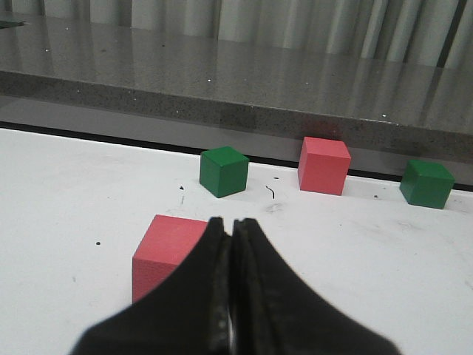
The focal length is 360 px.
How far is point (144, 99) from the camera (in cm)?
57.0
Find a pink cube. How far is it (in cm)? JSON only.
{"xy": [166, 255], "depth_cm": 28.9}
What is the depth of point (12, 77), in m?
0.58
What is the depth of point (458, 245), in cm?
44.6
